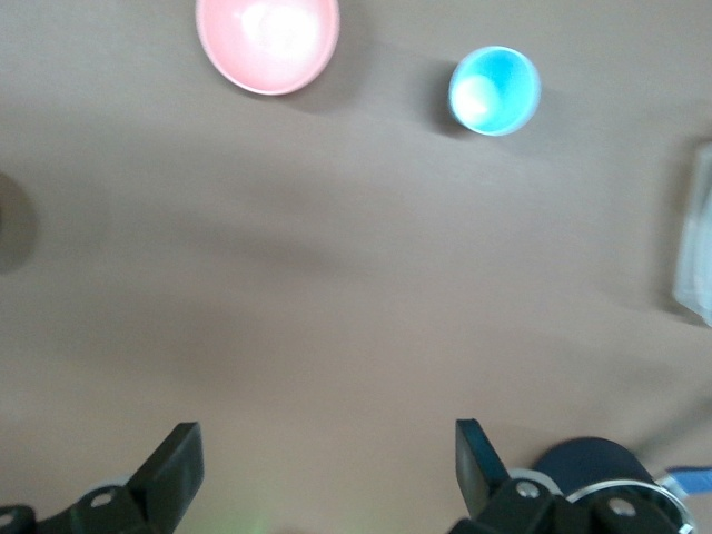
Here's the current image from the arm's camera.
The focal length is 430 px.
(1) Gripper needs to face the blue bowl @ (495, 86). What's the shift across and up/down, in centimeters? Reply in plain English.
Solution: 15.8 centimetres right and 21.8 centimetres up to line up with the blue bowl.
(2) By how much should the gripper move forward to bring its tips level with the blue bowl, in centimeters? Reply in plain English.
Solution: Approximately 31.4 centimetres.
